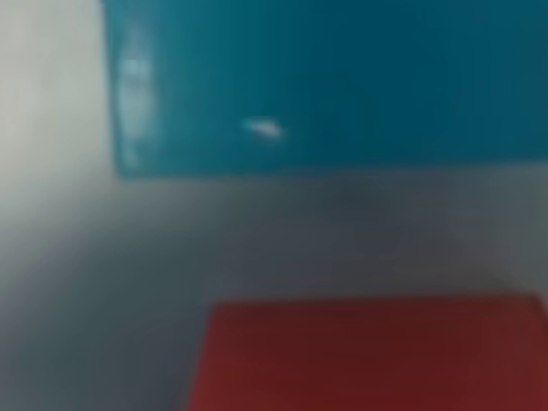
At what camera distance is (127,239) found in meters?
0.124

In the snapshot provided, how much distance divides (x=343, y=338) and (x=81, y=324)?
0.104 ft

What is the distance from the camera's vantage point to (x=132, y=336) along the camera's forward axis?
12.7cm

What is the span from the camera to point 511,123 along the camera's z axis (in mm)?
86

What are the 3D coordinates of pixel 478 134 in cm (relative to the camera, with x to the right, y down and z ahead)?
(1.7, -0.6, 8.6)

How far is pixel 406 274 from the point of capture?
0.125 meters

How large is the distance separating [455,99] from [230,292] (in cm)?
4.8

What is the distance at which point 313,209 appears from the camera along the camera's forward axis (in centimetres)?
12.3

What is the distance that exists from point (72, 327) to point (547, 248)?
0.057 meters

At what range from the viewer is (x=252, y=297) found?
0.125 metres

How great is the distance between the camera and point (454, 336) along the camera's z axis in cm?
11.6

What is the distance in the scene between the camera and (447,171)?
0.121 m

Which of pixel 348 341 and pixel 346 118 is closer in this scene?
pixel 346 118

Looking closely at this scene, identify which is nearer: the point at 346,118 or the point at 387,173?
the point at 346,118

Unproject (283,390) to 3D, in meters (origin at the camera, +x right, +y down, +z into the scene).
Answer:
(0.001, 0.019, 0.107)

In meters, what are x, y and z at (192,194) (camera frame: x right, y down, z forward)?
(-0.009, -0.001, 0.122)

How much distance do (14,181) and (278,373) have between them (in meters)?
0.038

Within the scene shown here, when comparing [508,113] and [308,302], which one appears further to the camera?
[308,302]

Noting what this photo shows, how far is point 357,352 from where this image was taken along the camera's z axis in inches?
4.48

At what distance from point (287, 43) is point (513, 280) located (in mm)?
53
